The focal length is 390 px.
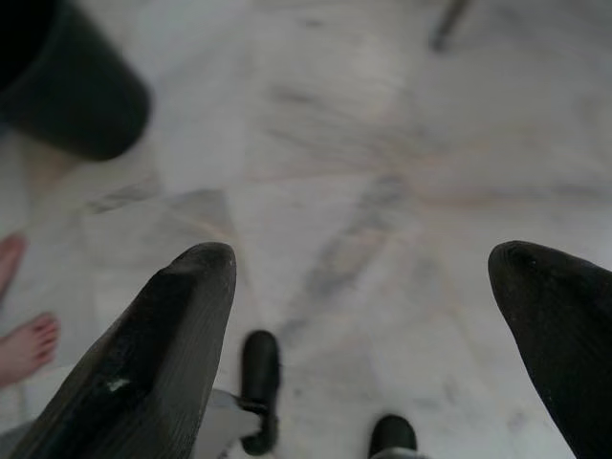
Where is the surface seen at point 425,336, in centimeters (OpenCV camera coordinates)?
(19.5, 17.4, 62.6)

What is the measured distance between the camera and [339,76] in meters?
0.828

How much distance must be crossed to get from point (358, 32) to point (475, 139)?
34.5cm

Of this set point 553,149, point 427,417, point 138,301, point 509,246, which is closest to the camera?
point 138,301

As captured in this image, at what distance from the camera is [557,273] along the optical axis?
0.075 m

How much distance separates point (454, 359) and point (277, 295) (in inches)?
12.10

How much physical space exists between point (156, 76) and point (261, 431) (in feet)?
2.562

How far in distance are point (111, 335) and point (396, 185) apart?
710 mm

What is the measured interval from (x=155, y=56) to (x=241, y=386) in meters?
0.756

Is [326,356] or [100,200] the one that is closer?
[326,356]

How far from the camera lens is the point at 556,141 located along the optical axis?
0.810 meters

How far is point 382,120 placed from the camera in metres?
0.800

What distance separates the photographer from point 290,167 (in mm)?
786

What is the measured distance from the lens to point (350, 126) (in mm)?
801

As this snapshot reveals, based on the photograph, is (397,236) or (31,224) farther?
(31,224)

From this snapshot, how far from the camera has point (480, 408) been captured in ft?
1.928

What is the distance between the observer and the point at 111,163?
86.7 cm

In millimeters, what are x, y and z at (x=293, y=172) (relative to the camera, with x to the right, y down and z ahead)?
(-23, -112, 780)

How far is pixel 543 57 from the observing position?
842 mm

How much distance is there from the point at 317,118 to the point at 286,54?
6.71 inches

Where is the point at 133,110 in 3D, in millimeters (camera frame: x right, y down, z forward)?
(-357, -247, 804)

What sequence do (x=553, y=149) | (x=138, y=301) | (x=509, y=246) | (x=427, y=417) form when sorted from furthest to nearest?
(x=553, y=149)
(x=427, y=417)
(x=509, y=246)
(x=138, y=301)
